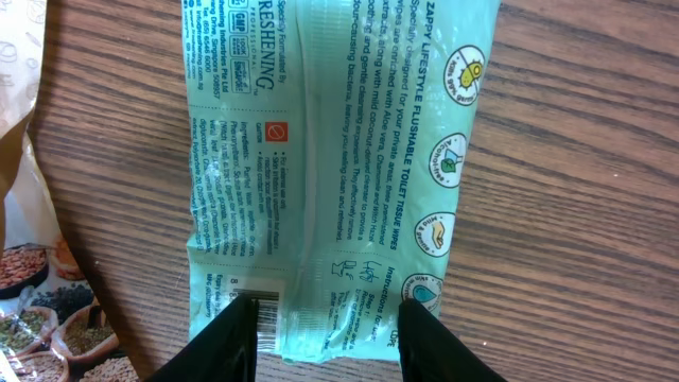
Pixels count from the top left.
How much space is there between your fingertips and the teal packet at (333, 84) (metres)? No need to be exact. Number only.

0.06

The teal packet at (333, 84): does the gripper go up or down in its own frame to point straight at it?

up

